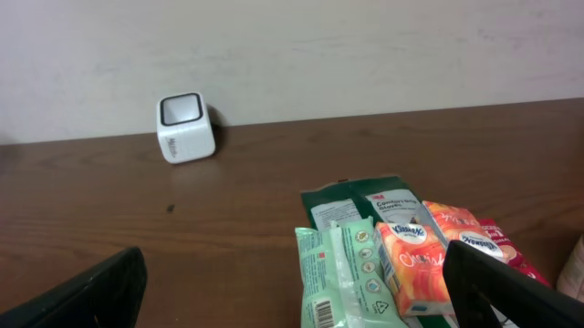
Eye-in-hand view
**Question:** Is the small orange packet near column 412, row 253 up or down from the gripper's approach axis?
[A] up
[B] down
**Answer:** [B] down

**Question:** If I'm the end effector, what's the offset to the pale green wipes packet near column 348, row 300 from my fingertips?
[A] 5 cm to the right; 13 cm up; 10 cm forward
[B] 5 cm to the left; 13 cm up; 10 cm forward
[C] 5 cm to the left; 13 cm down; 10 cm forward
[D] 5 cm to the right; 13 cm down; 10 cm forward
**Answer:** [D] 5 cm to the right; 13 cm down; 10 cm forward

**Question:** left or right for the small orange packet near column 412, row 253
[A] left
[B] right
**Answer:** [B] right

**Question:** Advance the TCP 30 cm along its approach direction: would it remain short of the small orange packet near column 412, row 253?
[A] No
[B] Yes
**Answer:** [A] No

